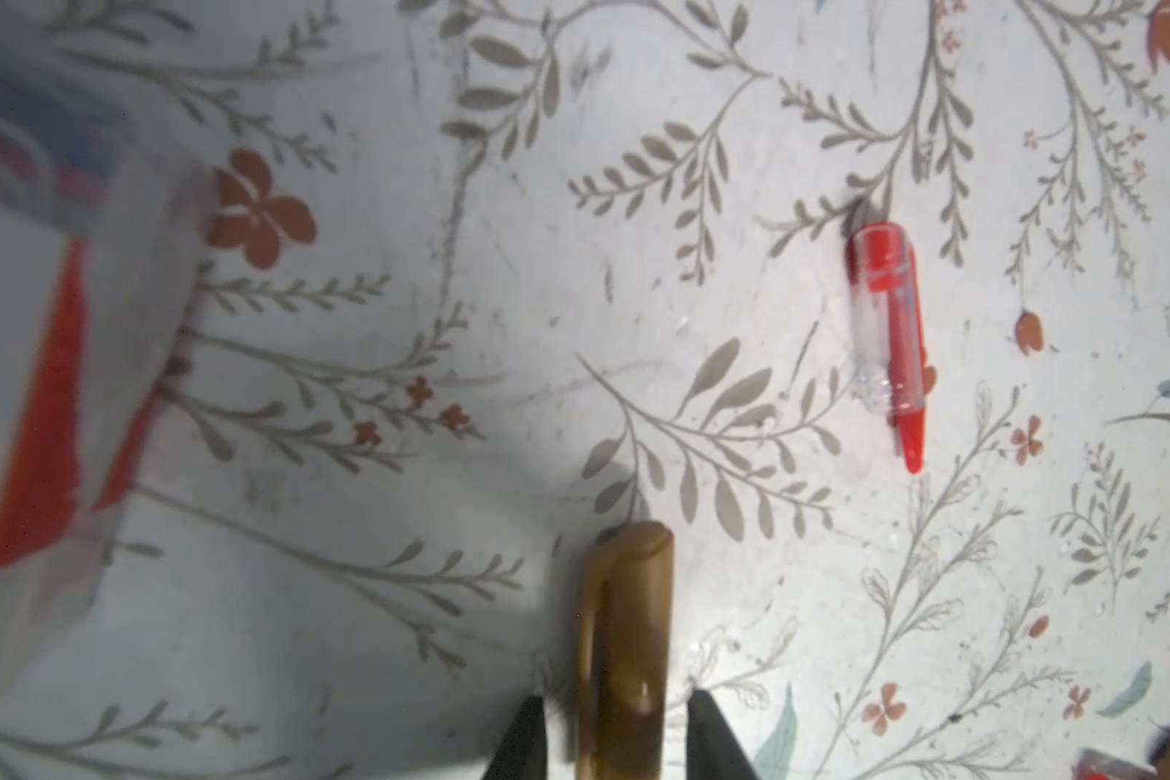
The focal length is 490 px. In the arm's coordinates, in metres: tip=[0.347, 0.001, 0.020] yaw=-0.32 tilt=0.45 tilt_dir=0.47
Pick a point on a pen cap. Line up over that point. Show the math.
Pen cap: at (888, 360)
Spot straight below the gripper: (613, 716)
Offset right in the picture ≈ 0.063 m
Offset up in the picture ≈ 0.064 m
Picture right, in the arm's axes = (cos(yaw), sin(yaw)) = (cos(-0.32), sin(-0.32)) = (0.949, -0.315)
Picture up, in the arm's axes = (-sin(yaw), cos(yaw)) = (0.315, 0.949)
Move = offset right × picture right + offset up × picture up = 0.063 × (0.949, -0.315) + 0.064 × (0.315, 0.949) = (0.080, 0.041) m
Target = tip + move = (0.347, 0.001) + (0.080, 0.041) = (0.427, 0.042) m
Distance to move = √(0.080² + 0.041²) = 0.090 m
Already lined up (within 0.02 m)? 0.090 ≥ 0.02, so no
